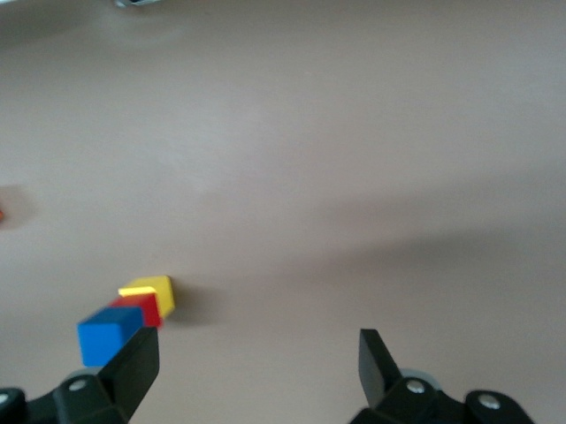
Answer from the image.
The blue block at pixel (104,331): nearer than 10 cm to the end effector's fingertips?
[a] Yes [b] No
[b] No
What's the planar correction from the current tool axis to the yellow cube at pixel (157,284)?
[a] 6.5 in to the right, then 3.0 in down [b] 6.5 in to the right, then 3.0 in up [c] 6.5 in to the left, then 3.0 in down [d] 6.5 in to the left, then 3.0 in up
[c] 6.5 in to the left, then 3.0 in down
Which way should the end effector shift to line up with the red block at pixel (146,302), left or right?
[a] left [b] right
[a] left
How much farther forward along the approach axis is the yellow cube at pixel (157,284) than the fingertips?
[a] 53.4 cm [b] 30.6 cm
[b] 30.6 cm
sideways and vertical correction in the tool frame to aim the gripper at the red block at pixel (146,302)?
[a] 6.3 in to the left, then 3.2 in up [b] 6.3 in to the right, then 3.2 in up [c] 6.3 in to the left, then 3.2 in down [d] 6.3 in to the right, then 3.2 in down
[c] 6.3 in to the left, then 3.2 in down
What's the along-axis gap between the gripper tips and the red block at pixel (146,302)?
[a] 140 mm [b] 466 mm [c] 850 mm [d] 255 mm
[d] 255 mm
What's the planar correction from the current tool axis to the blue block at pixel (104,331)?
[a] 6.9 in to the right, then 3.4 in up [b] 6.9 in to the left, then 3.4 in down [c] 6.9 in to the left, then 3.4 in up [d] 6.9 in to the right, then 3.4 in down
[b] 6.9 in to the left, then 3.4 in down
